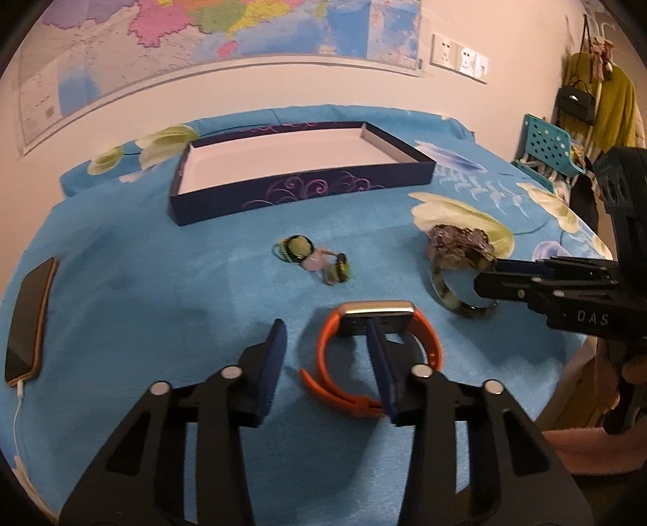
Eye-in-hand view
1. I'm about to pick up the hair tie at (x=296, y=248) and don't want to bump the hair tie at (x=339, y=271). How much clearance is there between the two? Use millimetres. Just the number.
18
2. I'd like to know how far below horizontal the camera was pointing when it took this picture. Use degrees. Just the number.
46
